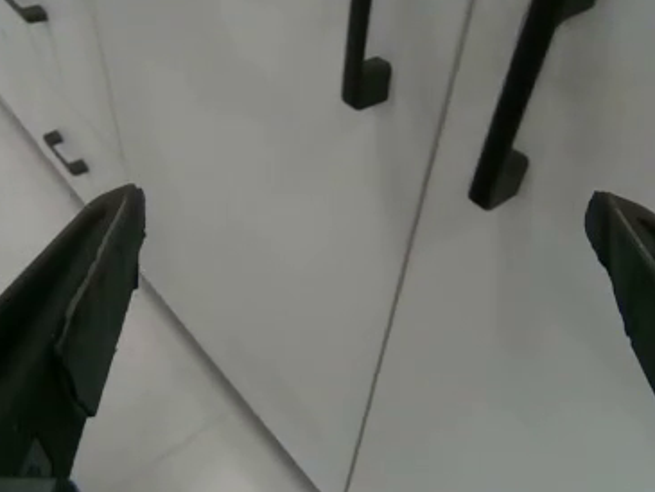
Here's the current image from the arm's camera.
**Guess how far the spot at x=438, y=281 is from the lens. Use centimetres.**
~30.5 cm

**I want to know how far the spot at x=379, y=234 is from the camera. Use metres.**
~0.322 m

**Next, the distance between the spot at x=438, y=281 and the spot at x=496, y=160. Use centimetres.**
~9.9 cm

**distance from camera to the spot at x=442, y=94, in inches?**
~9.8 in

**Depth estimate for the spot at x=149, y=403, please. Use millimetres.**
~793 mm

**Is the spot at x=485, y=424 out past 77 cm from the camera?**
no

